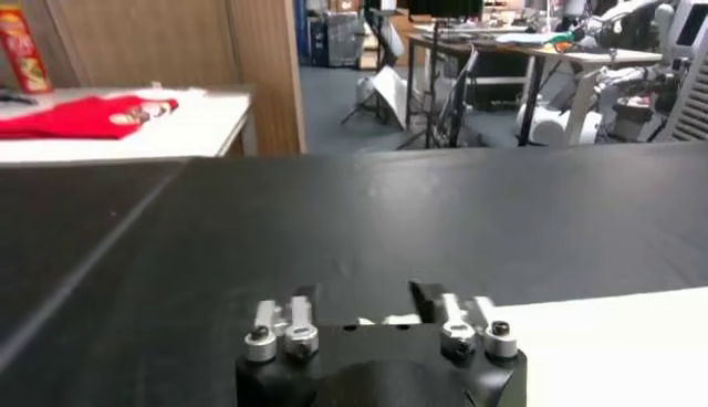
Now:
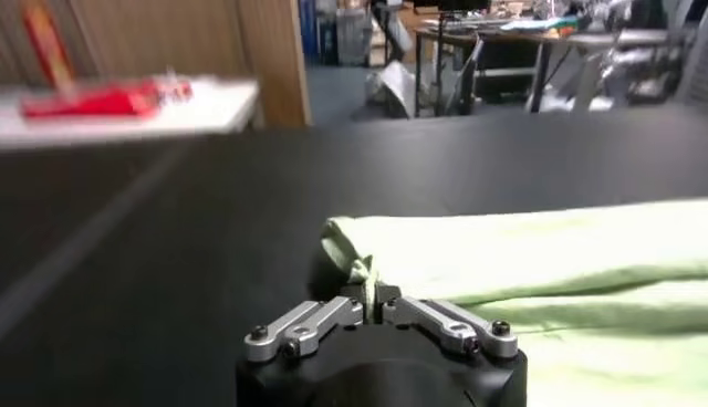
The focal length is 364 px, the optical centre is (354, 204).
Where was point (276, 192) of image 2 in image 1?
[273, 248]
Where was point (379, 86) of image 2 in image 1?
[371, 92]
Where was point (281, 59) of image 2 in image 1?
[274, 71]
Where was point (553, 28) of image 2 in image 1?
[549, 43]
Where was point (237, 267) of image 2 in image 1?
[230, 359]
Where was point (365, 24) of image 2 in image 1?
[357, 28]
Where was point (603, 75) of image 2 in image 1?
[595, 91]
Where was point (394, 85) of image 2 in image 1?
[386, 92]
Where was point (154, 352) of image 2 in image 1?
out of view
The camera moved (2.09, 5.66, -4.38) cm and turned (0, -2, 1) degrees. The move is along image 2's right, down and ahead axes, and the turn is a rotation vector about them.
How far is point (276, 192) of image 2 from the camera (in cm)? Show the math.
Same point in image 1: (273, 248)
Lens distortion: small
With the camera's turn undone = (273, 248) rotated by (0, 2, -1) degrees = (287, 249)
Disparity in y = 249 − 192 = 57 px
Pixels from centre = 249 − 204 = 45 px
Depth = (focal length × move down − pixels from centre × move ahead) ÷ disparity = (364 × 5.66 − 45 × (-4.38)) ÷ 57 = (2060.24 − (-197.1)) ÷ 57 = 2257.34 ÷ 57 = 39.6 cm
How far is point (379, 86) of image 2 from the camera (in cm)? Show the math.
Same point in image 1: (371, 92)
Lens distortion: small
With the camera's turn undone = (371, 92) rotated by (0, 2, -1) degrees = (382, 91)
Disparity in y = 91 − 86 = 5 px, too small to triangulate
Depth ≈ 377.3 cm
